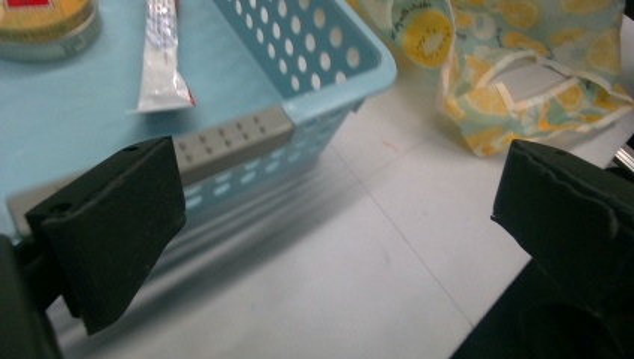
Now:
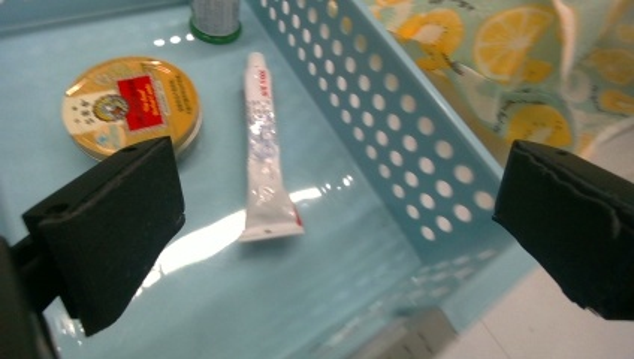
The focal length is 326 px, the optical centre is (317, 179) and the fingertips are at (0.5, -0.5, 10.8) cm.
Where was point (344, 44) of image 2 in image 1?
out of view
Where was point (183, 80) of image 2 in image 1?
out of view
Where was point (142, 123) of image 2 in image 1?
[23, 1]
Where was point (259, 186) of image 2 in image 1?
[155, 74]
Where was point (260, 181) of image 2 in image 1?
[156, 69]
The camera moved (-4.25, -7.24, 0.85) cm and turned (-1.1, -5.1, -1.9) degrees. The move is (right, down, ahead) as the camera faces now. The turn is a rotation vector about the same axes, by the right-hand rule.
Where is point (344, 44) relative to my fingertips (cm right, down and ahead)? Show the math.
In image 1: out of view, so can't triangulate
Depth ≈ 18.9 cm
Right of the camera = (x − centre x) × depth ÷ focal length = (344 − 317) × 18.9 ÷ 326 = 1.6 cm
Down from the camera = (y − centre y) × depth ÷ focal length = (44 − 179) × 18.9 ÷ 326 = -7.8 cm
From the fingertips = (right, down, depth) − fingertips = (1.6, -7.8, 18.9) − (0.5, -0.5, 10.8) = (1.1, -7.3, 8.1) cm
Between the fingers? no
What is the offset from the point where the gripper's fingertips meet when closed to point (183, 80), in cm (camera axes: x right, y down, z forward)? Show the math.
In image 1: out of view, so can't triangulate
Depth ≈ 19.3 cm
Right of the camera = (x − centre x) × depth ÷ focal length = (183 − 317) × 19.3 ÷ 326 = -7.9 cm
Down from the camera = (y − centre y) × depth ÷ focal length = (80 − 179) × 19.3 ÷ 326 = -5.9 cm
From the fingertips = (right, down, depth) − fingertips = (-7.9, -5.9, 19.3) − (0.5, -0.5, 10.8) = (-8.4, -5.4, 8.5) cm
Between the fingers? no
